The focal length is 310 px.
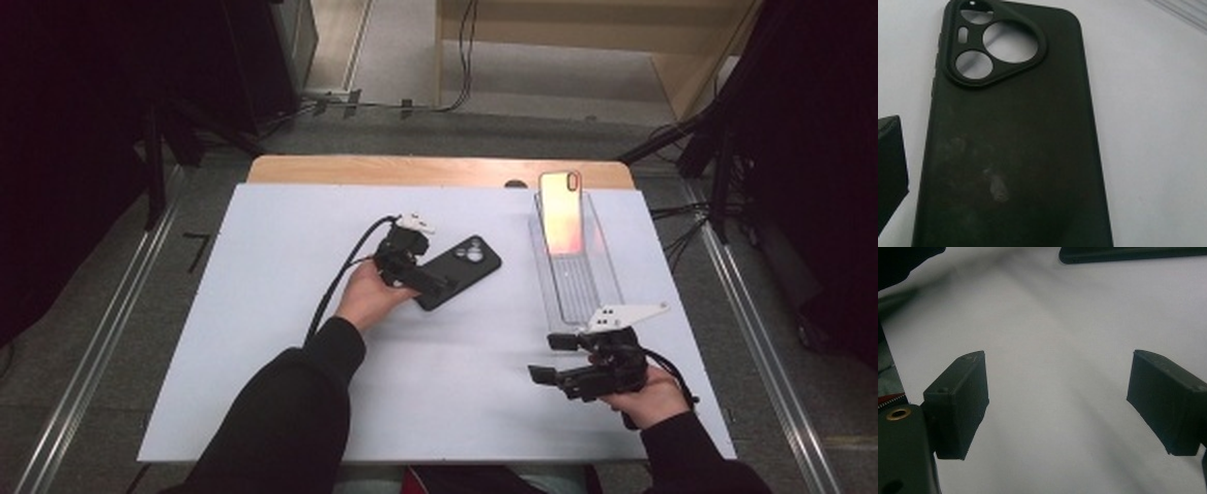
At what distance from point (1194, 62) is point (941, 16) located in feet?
0.518

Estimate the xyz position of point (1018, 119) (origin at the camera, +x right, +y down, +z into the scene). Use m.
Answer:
(-0.011, -0.002, 0.142)

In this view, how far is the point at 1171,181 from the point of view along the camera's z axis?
0.515 ft

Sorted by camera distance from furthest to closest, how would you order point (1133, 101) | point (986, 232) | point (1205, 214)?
point (1133, 101)
point (1205, 214)
point (986, 232)

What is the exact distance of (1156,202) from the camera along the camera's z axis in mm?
150

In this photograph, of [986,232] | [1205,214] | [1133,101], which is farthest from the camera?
[1133,101]

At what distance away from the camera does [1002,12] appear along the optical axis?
170 mm

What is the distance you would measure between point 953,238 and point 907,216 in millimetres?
24

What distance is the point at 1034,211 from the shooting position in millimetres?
124

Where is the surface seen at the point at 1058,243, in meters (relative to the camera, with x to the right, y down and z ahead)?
(0.006, 0.046, 0.121)

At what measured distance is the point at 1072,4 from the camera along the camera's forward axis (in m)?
0.202

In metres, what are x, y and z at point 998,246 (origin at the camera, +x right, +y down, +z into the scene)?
(-0.017, 0.046, 0.115)

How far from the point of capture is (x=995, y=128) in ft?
0.450

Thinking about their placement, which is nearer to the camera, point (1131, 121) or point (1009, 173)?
point (1009, 173)

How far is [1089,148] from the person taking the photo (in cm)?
14.4

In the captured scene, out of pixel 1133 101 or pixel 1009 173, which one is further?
pixel 1133 101

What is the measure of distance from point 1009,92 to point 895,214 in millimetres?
71

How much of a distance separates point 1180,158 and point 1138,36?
83 mm

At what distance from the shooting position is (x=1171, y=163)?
162 mm

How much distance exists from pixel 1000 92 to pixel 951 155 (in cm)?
3.8

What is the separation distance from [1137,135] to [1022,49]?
0.077 metres

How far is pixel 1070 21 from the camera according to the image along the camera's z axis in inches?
7.14

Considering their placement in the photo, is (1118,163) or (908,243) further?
(1118,163)
